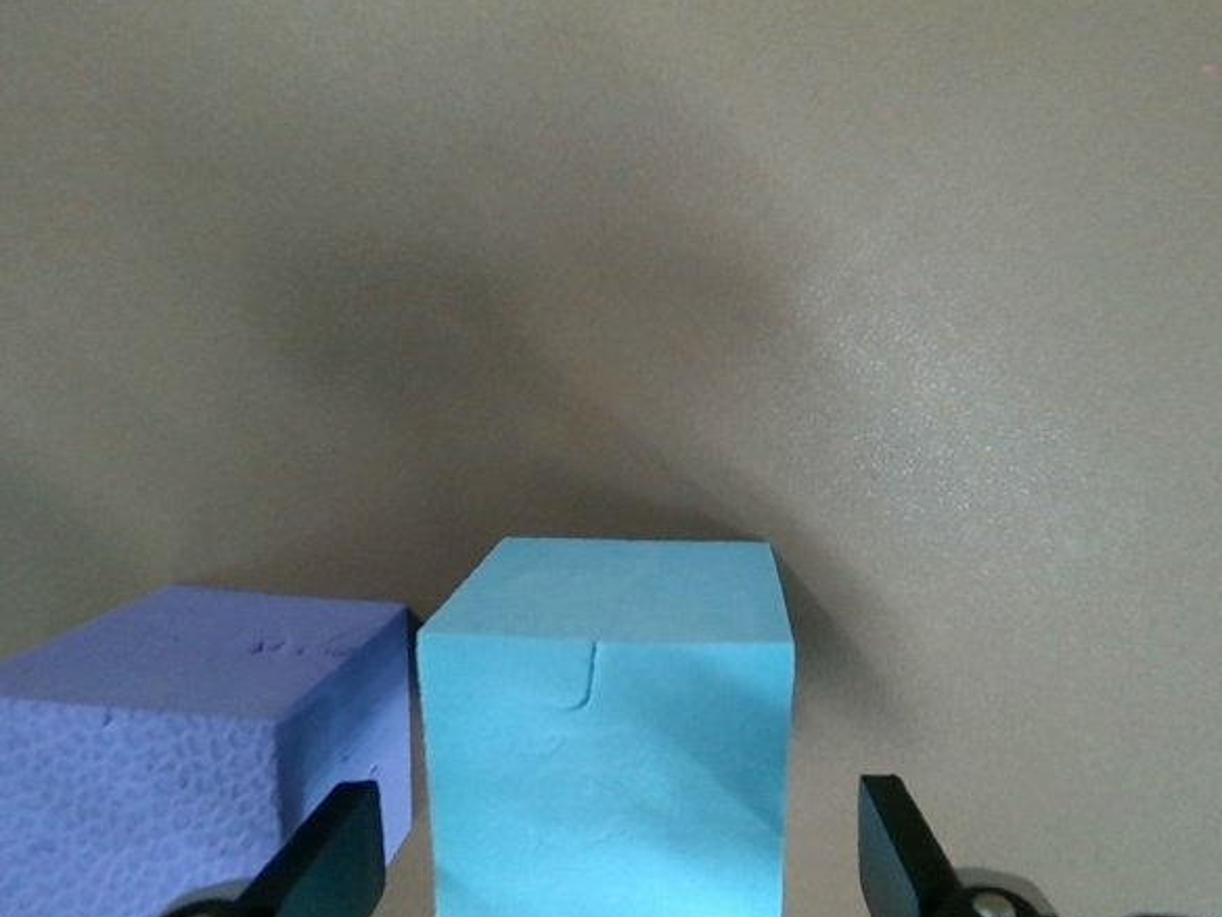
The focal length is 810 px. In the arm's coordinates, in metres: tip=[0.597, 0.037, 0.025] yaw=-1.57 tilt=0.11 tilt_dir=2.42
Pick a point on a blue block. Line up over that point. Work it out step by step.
Blue block: pixel (607, 681)
Going straight down, the gripper lands at: (621, 792)
Offset right in the image ≈ 0.002 m
Offset up in the image ≈ 0.036 m
Image right, in the arm's axes = (cos(yaw), sin(yaw)) = (cos(-1.57), sin(-1.57)) = (0.001, -1.000)
Image up, in the arm's axes = (-sin(yaw), cos(yaw)) = (1.000, 0.001)
Move = offset right × image right + offset up × image up = 0.002 × (0.001, -1.000) + 0.036 × (1.000, 0.001) = (0.036, -0.002) m
New position = tip + move = (0.597, 0.037) + (0.036, -0.002) = (0.633, 0.035) m
Length of the move = √(0.036² + (-0.002)²) = 0.036 m
Lined up already (within 0.02 m)? 0.036 ≥ 0.02, so no
